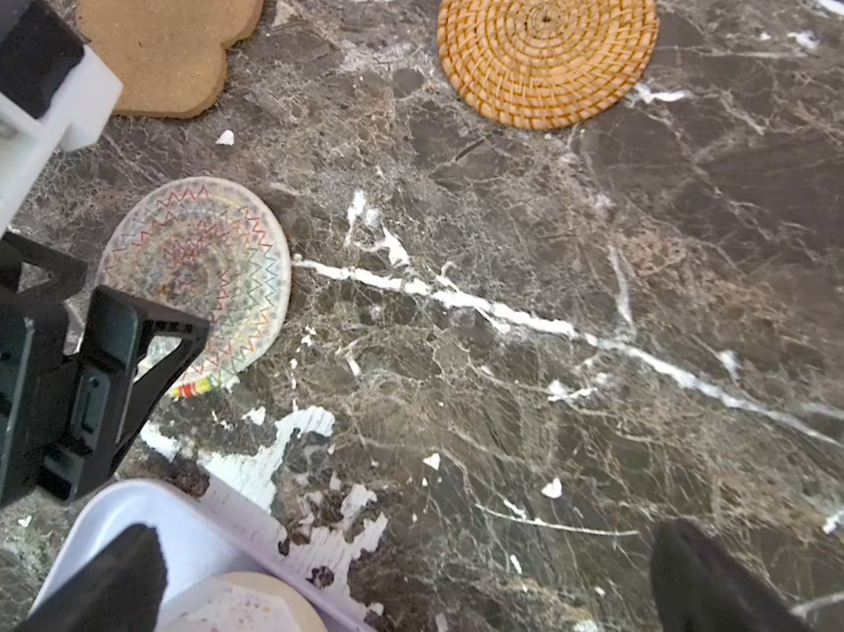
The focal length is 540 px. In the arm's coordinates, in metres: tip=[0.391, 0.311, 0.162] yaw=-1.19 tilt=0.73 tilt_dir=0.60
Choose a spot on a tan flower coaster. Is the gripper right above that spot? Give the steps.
Tan flower coaster: pixel (174, 16)
Where the gripper would land: (463, 451)
Offset right in the picture ≈ -0.158 m
Offset up in the picture ≈ 0.219 m
Picture right, in the arm's axes = (cos(yaw), sin(yaw)) = (cos(-1.19), sin(-1.19)) = (0.372, -0.928)
Picture up, in the arm's axes = (-sin(yaw), cos(yaw)) = (0.928, 0.372)
Move = offset right * picture right + offset up * picture up = -0.158 * (0.372, -0.928) + 0.219 * (0.928, 0.372) = (0.144, 0.228) m
Goal = tip + move = (0.391, 0.311) + (0.144, 0.228) = (0.535, 0.539) m
Length of the move = sqrt(0.144^2 + 0.228^2) = 0.270 m
Lined up (within 0.02 m)? 0.270 >= 0.02, so no
